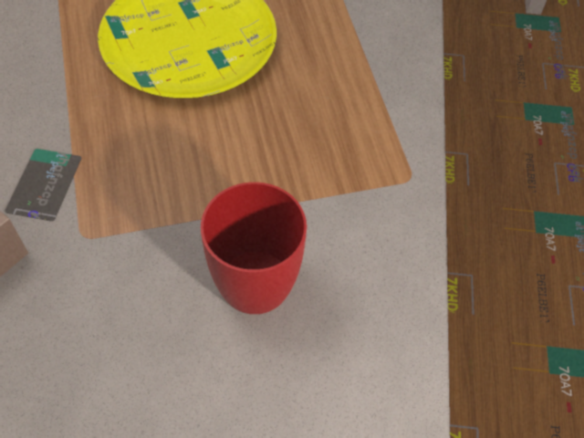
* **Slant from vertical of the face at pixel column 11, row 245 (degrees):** 0
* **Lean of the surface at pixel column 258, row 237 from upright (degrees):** 10
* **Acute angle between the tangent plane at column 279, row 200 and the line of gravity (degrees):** 1
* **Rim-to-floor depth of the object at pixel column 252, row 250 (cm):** 10.4
